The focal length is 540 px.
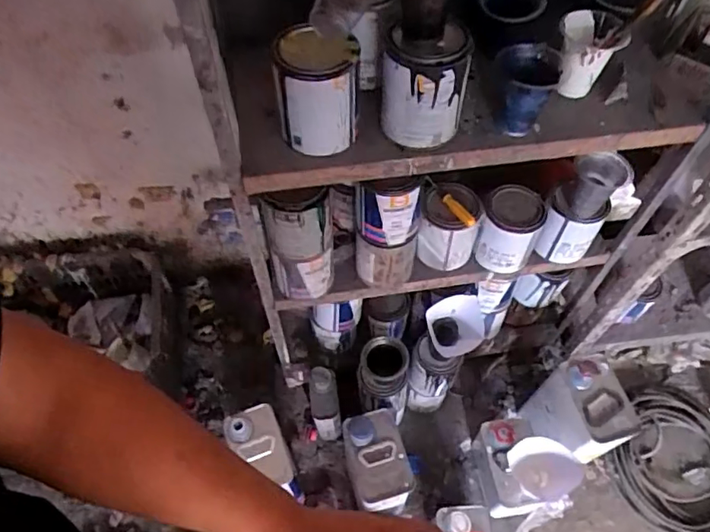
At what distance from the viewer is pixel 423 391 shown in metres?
1.263

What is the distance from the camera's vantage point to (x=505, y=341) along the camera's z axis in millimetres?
1413

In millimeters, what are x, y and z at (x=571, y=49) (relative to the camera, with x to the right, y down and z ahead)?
(318, -318, 801)

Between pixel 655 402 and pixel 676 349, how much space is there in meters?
0.161

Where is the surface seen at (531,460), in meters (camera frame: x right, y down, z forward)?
(0.352, 0.386, 1.083)

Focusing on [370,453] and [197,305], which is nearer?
[370,453]

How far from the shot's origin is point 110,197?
1208 mm

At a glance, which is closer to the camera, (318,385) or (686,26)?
(686,26)

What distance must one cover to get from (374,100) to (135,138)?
0.512m

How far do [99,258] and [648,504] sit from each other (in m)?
1.416

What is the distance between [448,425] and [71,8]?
119.1cm

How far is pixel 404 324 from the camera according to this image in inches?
50.10

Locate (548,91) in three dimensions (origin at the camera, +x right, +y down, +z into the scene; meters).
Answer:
(0.253, -0.228, 0.712)

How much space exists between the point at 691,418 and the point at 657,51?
3.119 ft

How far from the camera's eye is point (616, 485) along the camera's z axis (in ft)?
4.235

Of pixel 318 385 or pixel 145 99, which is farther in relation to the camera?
pixel 318 385

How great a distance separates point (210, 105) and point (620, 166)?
69.9 centimetres

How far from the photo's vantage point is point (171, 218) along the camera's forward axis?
51.42 inches

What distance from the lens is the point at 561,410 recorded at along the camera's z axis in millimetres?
1183

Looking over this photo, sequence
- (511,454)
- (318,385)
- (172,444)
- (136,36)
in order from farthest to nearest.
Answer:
1. (318,385)
2. (511,454)
3. (136,36)
4. (172,444)

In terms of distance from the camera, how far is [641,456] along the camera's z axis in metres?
1.331

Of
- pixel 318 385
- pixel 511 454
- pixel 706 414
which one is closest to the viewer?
pixel 511 454

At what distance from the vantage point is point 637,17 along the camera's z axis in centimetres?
74.1
